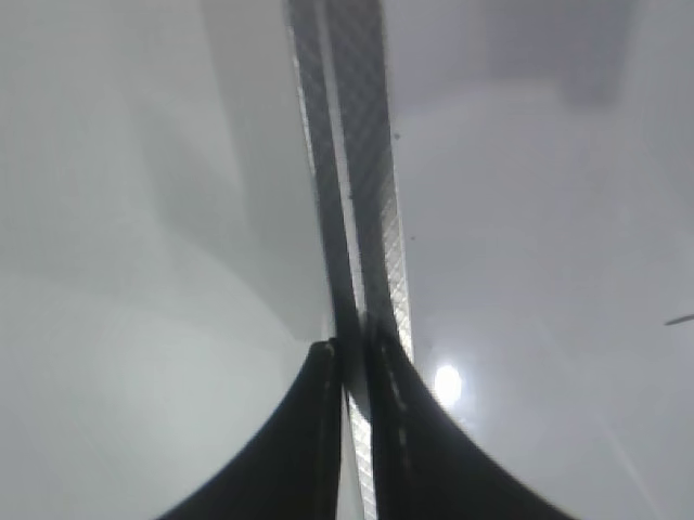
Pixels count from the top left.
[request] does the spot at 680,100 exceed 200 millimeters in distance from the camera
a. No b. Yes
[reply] a.
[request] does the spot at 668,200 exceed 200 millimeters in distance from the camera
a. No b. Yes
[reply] a.
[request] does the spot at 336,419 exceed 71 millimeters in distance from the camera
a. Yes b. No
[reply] a.
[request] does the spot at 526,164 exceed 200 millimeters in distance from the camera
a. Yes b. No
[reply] b.
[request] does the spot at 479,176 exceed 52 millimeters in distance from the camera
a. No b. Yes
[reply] b.
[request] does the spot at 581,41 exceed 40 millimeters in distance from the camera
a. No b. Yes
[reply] b.
